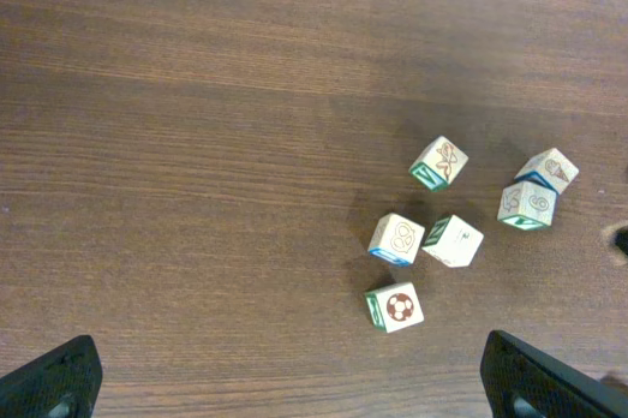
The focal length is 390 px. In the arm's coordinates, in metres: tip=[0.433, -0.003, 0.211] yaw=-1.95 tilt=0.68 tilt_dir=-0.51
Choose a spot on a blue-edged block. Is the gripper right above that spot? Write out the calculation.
Blue-edged block: at (377, 251)
Spot straight below the gripper: (262, 319)
Gap right in the image ≈ 0.089 m
Gap up in the image ≈ 0.055 m
Image right, in the arm's axes = (cos(yaw), sin(yaw)) = (cos(-1.95), sin(-1.95)) = (-0.370, -0.929)
Image up, in the arm's axes = (-sin(yaw), cos(yaw)) = (0.929, -0.370)
Move = gap right × image right + gap up × image up = 0.089 × (-0.370, -0.929) + 0.055 × (0.929, -0.370) = (0.018, -0.103) m
Target = tip + move = (0.433, -0.003) + (0.018, -0.103) = (0.451, -0.106) m
Length of the move = √(0.018² + (-0.103)²) = 0.105 m
Lined up (within 0.02 m)? 0.105 ≥ 0.02, so no
